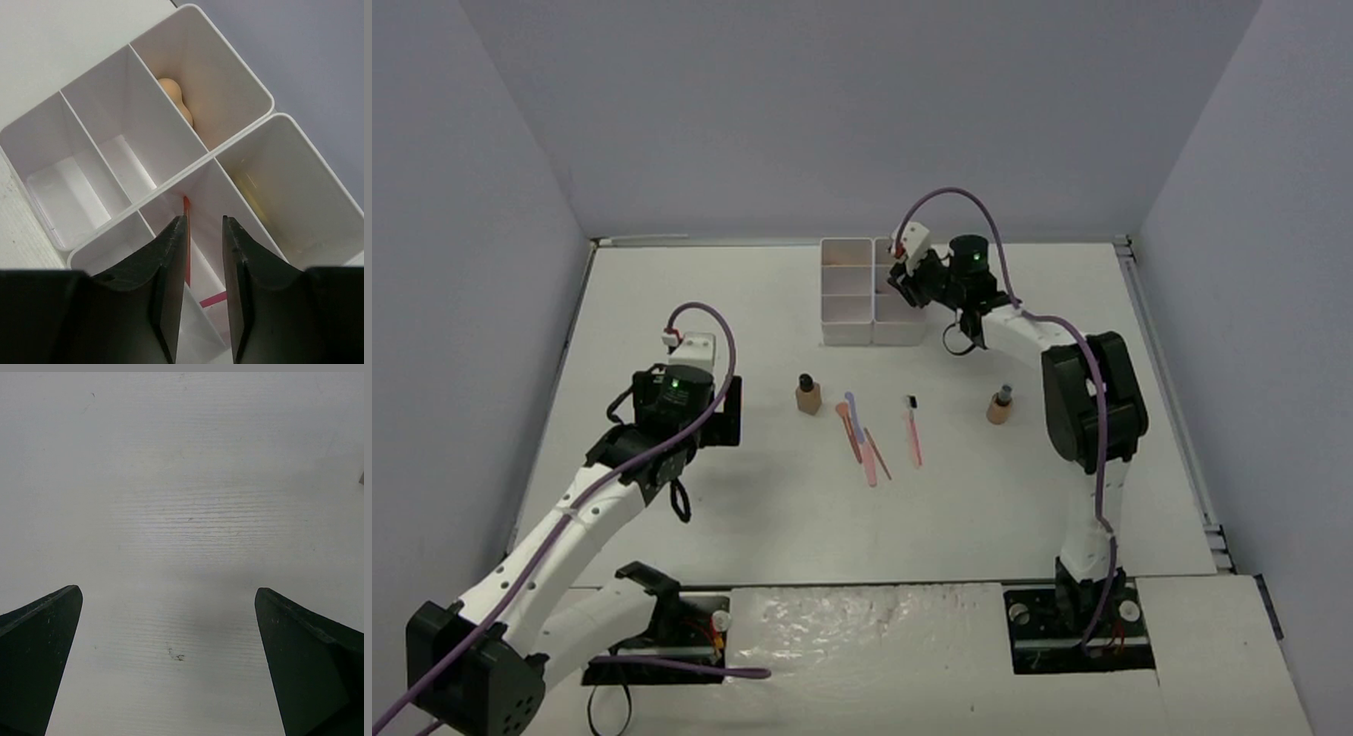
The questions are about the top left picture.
How far across, left or right, is the white divided box at (320, 220) from the jaws (cm)?
Answer: 7.7 to the right
Along the approach direction, how far is the white divided box at (320, 220) past the fingertips (cm)? Leave out the unit.
Answer: 2.8
